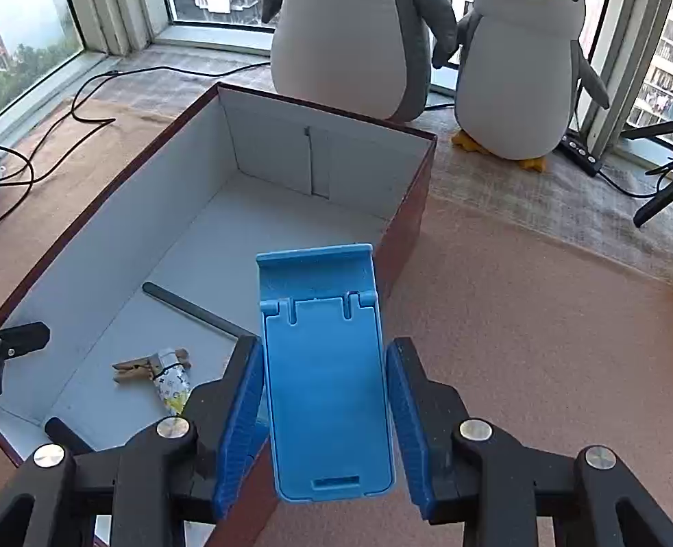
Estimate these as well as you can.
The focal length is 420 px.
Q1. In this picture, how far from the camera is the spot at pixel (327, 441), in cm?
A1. About 11.3 cm

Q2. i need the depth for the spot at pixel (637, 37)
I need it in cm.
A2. About 28.4 cm

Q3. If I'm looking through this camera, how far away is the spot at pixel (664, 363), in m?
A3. About 0.275 m

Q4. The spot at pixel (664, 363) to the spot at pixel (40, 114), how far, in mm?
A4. About 814 mm

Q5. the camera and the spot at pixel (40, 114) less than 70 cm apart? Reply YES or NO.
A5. YES

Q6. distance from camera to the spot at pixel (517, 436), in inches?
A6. About 10.1 in

